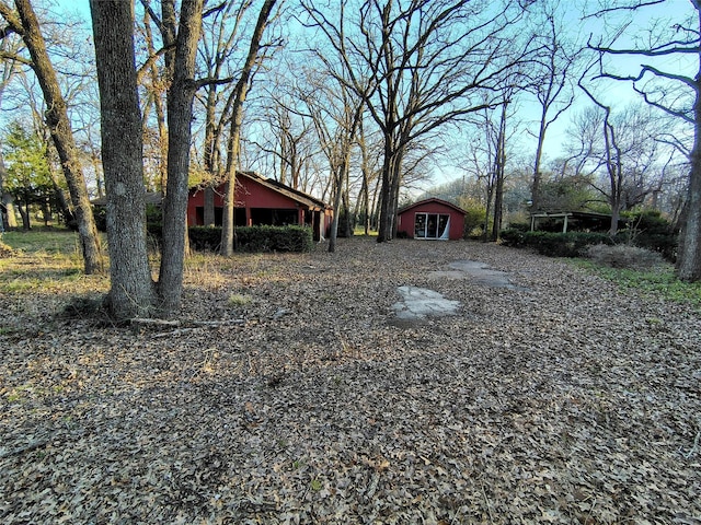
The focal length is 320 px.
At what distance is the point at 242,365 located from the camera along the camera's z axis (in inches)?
139

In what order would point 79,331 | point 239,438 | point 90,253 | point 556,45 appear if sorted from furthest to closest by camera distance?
point 556,45 > point 90,253 > point 79,331 > point 239,438

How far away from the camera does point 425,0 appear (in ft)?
37.8

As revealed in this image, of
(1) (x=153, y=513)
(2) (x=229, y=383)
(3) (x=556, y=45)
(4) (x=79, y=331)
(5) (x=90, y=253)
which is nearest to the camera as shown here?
(1) (x=153, y=513)

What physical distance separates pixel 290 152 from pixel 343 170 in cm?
1549

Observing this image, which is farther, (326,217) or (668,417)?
(326,217)

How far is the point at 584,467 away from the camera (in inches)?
84.4

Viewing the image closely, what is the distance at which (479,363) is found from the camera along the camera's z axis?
11.8ft

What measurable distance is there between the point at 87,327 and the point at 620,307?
27.9 feet

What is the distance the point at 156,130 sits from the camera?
294 inches

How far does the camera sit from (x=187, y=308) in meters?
5.09

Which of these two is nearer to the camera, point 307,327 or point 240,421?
point 240,421

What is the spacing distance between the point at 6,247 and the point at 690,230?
1874 centimetres

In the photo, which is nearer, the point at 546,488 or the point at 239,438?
the point at 546,488

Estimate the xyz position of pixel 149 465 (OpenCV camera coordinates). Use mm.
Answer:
(-1357, 1372, 2135)

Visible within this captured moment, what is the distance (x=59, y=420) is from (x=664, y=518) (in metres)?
4.18

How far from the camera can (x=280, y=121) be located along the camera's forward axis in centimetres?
2217

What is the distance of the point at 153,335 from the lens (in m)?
4.14

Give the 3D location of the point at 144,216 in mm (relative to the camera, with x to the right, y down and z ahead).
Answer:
(-2908, -656, 4453)

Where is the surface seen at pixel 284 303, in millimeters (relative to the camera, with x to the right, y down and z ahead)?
(-1202, 745, 5734)

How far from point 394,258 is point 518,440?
958cm

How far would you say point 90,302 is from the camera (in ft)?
15.1

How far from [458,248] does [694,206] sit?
9392 millimetres
